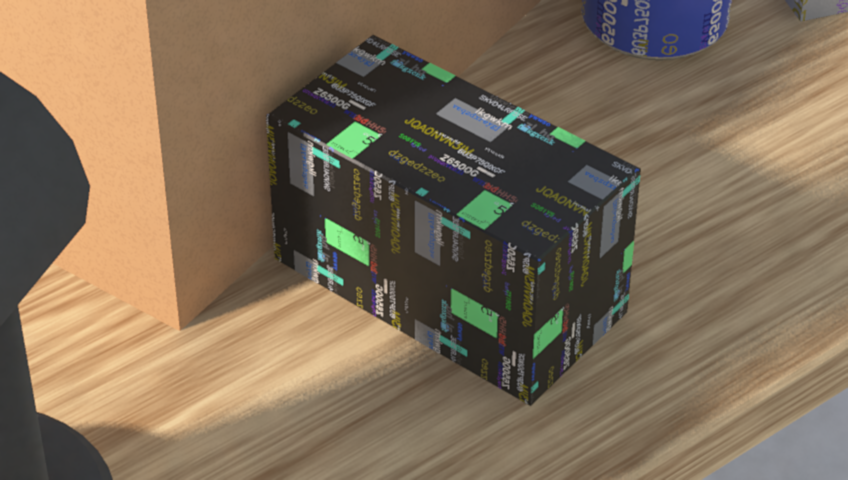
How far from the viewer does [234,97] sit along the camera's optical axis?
81.2cm

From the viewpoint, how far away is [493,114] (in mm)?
824

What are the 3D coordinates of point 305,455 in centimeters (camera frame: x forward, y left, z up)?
(80.2, 4.3, -7.9)

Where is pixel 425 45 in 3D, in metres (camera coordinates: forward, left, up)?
(0.923, -0.001, 0.082)

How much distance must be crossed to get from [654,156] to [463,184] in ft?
0.499

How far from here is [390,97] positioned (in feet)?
2.728

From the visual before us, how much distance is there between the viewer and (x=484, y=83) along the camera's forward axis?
95.8 centimetres

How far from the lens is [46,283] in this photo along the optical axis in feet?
2.843

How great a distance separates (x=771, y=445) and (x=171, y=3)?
1.370 m

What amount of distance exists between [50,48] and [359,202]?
126mm

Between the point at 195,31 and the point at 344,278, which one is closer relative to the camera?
the point at 195,31

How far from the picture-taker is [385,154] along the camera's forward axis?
0.808 metres

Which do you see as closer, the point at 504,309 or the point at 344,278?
the point at 504,309

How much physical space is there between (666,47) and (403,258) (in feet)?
0.664

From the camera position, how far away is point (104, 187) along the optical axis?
820mm

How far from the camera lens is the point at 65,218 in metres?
0.660

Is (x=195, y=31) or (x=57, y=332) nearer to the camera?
(x=195, y=31)
